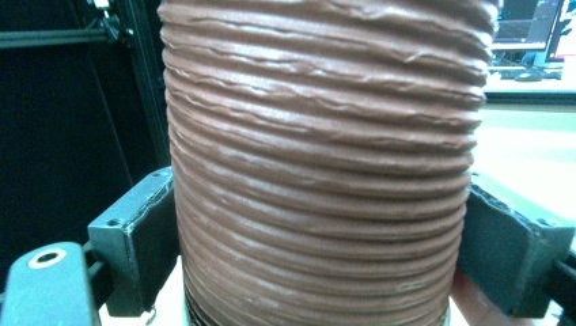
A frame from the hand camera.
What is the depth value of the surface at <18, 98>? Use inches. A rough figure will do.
about 32 inches
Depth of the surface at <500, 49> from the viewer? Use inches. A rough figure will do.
about 56 inches
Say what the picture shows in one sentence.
A large brown ribbed object, like a cup, sits between the dark jaws of a gripper, with a black area on the left and a pale surface and a screen on the right.
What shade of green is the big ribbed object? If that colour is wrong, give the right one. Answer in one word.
Brown
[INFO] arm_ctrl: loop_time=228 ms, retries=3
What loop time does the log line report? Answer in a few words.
228 ms
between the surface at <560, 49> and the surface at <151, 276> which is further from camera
the surface at <560, 49>
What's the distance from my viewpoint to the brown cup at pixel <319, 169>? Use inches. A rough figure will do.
about 2 inches
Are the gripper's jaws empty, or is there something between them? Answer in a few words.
Something is between them
